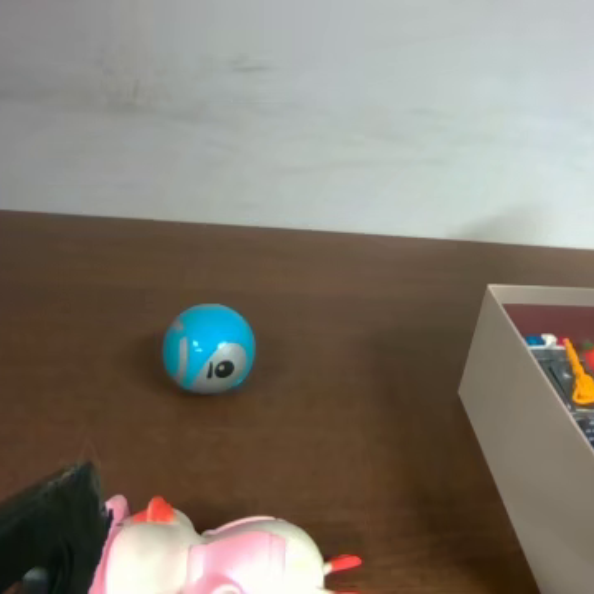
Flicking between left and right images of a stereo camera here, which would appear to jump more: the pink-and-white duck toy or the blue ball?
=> the pink-and-white duck toy
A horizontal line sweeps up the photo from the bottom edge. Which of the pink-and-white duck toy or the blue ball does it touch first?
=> the pink-and-white duck toy
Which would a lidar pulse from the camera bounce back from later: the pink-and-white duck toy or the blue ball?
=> the blue ball
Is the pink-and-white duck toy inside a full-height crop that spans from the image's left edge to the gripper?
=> yes
